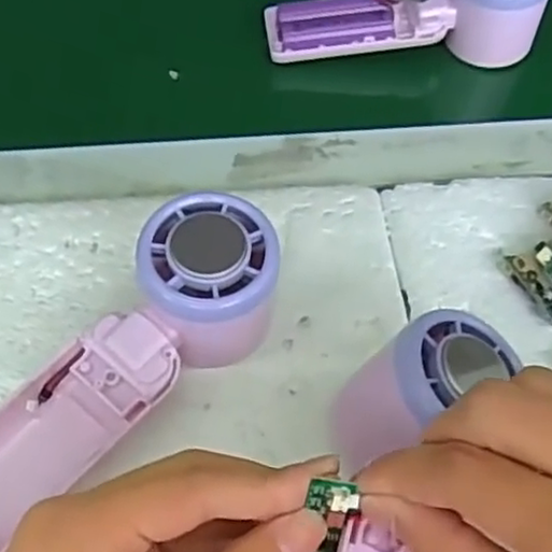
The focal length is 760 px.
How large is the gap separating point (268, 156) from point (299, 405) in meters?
0.148

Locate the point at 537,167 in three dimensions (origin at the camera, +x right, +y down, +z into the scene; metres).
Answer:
(0.144, -0.060, 0.414)

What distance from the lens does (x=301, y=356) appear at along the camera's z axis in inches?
13.11

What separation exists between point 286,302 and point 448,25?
0.697ft

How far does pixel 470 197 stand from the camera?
1.261 feet

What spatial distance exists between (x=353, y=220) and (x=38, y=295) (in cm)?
15.3

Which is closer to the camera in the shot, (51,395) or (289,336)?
(51,395)

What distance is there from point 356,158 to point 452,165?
53 millimetres

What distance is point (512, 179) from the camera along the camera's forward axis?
1.297 feet

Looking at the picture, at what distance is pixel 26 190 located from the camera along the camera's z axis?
38.5 centimetres

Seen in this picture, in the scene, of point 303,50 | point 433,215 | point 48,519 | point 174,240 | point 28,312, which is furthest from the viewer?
point 303,50

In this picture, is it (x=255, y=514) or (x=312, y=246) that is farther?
(x=312, y=246)

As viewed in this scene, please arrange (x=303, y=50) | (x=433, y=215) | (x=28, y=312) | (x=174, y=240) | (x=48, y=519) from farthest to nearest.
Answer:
1. (x=303, y=50)
2. (x=433, y=215)
3. (x=28, y=312)
4. (x=174, y=240)
5. (x=48, y=519)

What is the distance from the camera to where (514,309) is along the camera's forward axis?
351mm

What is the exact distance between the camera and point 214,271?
290mm

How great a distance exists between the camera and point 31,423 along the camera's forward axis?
0.969ft

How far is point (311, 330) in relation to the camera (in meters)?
0.340

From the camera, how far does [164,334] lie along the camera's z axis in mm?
296

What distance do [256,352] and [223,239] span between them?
0.062 m

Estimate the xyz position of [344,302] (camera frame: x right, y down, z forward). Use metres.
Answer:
(0.032, 0.012, 0.346)

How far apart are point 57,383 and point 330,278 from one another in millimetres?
130

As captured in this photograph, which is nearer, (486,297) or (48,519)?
(48,519)

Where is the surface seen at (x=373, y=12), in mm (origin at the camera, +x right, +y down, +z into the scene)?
(57, -154, 441)
